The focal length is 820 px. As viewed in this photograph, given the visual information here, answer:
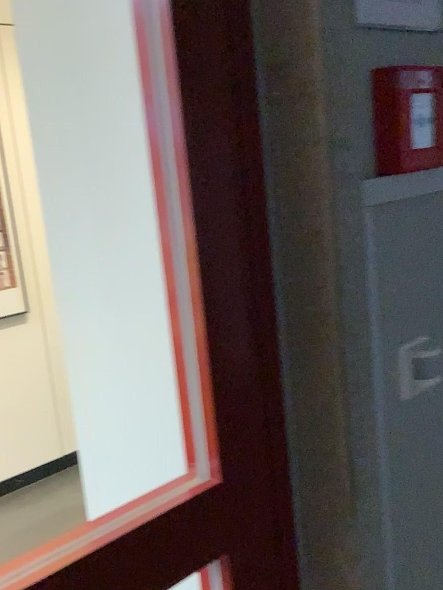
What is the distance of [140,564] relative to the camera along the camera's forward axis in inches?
33.2

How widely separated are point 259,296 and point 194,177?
17 cm

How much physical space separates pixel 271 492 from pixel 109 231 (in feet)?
1.98

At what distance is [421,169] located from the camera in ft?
3.63

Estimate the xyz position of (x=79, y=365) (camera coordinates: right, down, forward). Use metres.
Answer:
(-0.26, 0.13, 1.51)

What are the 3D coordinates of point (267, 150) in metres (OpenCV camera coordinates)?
(0.05, -0.17, 0.98)

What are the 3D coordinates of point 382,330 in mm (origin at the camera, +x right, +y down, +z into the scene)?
(218, 49, 1102)

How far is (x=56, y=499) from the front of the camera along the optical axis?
380 centimetres

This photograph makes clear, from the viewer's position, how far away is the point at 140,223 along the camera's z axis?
53.8 inches

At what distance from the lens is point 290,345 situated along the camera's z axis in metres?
1.02

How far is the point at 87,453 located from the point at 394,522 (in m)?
0.64

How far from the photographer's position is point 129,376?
4.85 feet

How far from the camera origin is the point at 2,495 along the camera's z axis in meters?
3.82

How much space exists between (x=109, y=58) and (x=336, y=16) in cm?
45

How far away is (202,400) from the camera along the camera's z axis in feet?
3.13

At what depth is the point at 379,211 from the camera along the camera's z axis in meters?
1.08
